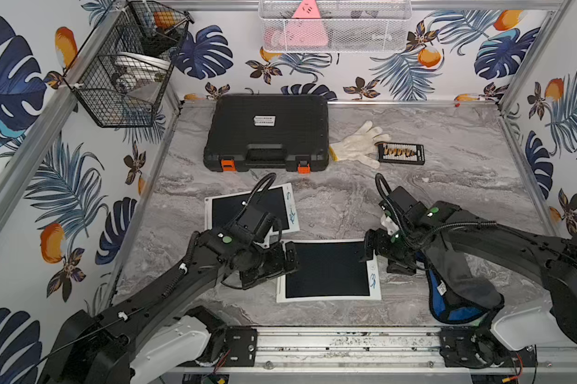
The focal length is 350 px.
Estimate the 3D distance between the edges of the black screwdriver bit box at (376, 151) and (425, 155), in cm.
15.2
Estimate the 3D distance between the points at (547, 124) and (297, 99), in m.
0.808
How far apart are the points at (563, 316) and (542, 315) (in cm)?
7.5
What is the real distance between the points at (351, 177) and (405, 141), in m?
0.238
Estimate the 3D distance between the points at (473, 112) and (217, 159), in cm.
88.1
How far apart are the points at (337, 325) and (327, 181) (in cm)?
39.0
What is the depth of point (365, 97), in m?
1.279
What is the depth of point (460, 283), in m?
0.822
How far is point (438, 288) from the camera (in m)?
0.831
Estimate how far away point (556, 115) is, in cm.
100.1
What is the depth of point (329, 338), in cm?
78.1
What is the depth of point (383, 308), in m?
0.818
